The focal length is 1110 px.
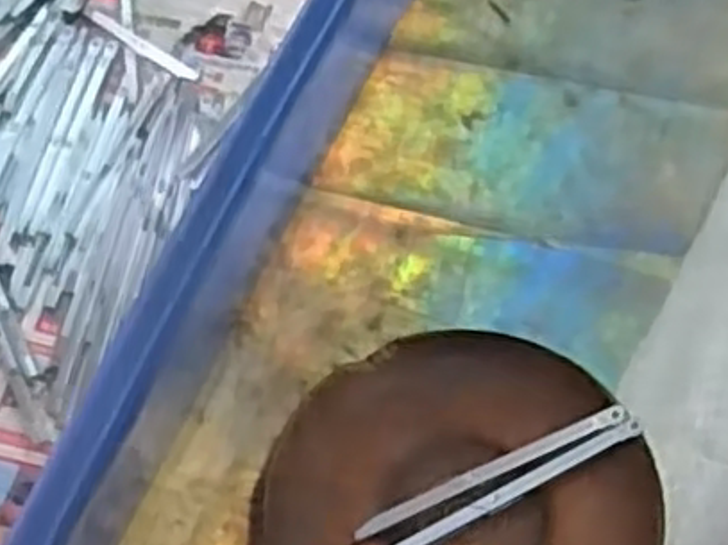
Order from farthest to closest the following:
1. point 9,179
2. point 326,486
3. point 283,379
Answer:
point 9,179, point 283,379, point 326,486

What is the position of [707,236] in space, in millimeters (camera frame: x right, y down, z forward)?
(119, -12, 384)

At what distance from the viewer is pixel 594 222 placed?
0.396 m

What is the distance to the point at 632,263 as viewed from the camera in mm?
384

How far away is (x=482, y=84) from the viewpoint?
43.0 cm

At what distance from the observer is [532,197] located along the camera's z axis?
40.1cm

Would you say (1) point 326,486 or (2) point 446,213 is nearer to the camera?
(1) point 326,486

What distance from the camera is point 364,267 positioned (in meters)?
0.390

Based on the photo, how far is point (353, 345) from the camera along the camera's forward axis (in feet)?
1.229

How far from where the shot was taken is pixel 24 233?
39.6 cm

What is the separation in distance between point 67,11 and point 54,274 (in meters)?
0.118

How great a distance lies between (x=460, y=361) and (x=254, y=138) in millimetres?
96

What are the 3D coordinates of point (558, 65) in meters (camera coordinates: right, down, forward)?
(0.075, -0.079, 0.435)

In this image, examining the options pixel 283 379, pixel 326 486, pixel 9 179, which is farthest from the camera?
pixel 9 179

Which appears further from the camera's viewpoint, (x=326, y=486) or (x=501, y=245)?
(x=501, y=245)

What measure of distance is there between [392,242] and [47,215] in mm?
123

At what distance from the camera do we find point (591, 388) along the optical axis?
34.9cm

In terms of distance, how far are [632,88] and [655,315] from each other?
0.103 metres

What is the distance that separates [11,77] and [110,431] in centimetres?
19.7

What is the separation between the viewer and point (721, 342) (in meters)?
0.363

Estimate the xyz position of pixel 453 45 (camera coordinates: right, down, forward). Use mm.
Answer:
(35, -88, 442)

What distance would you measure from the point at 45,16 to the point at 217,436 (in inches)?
7.49

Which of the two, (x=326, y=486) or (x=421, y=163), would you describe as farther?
(x=421, y=163)
